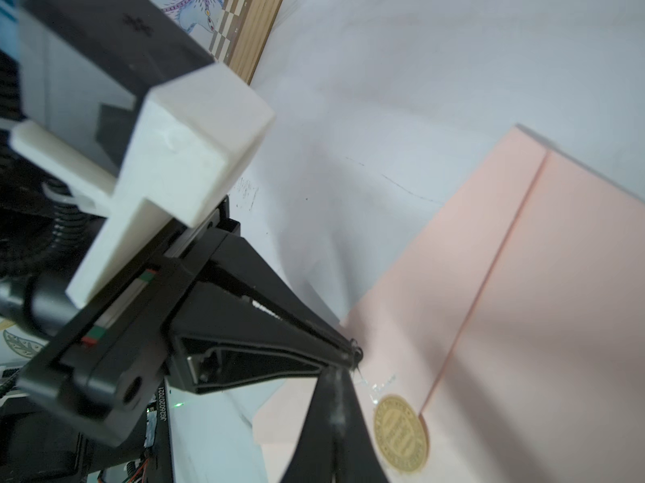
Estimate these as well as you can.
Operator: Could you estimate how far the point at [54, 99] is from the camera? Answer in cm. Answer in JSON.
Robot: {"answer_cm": 5.7}
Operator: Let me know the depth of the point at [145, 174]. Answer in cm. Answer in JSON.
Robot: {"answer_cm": 6.4}
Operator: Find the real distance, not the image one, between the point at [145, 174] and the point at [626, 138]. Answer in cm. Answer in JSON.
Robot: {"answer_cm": 12.7}
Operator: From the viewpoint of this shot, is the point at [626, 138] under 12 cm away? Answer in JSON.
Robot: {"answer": true}
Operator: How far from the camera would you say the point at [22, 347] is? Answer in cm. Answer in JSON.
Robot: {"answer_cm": 11.2}
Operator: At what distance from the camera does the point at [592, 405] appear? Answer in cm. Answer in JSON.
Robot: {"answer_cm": 7.2}
